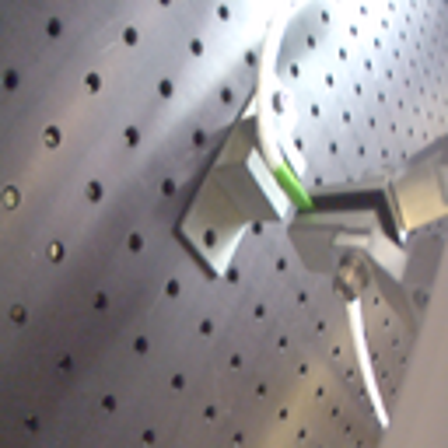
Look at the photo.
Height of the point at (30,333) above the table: 0 cm
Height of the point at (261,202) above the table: 2 cm
